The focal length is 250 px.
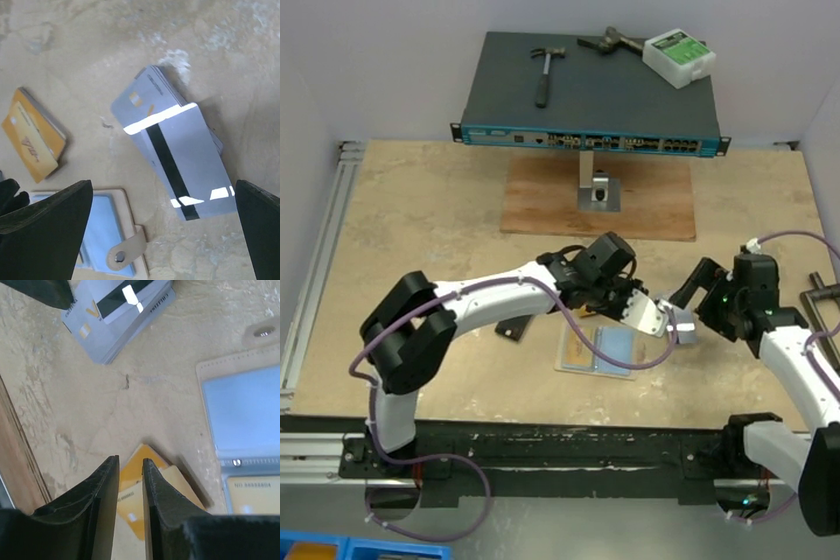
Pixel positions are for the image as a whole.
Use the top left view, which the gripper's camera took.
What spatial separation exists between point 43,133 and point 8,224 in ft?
0.703

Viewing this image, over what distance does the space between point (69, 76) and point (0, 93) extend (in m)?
0.123

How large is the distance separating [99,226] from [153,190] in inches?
3.25

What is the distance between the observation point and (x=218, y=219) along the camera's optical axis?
20.5 cm

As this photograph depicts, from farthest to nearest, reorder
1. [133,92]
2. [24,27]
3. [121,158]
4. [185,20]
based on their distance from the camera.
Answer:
[24,27]
[121,158]
[133,92]
[185,20]

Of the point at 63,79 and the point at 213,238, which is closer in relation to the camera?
the point at 213,238

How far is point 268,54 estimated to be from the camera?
6.14 inches

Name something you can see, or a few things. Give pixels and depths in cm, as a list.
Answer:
- small beige-tan folding card holder (126, 222): 25.7 cm

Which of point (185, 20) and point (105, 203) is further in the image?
point (105, 203)

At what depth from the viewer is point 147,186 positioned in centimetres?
23.7

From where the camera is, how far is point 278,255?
0.278 ft

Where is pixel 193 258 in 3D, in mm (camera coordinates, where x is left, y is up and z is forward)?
(-50, -111, 230)

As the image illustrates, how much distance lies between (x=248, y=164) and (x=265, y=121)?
3.5 centimetres

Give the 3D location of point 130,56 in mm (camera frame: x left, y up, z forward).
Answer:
(7, 69, 212)

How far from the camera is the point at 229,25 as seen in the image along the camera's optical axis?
0.165m

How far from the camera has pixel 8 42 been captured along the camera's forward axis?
293 millimetres

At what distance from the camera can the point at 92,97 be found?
24.6cm

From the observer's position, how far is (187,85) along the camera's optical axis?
19.1 cm
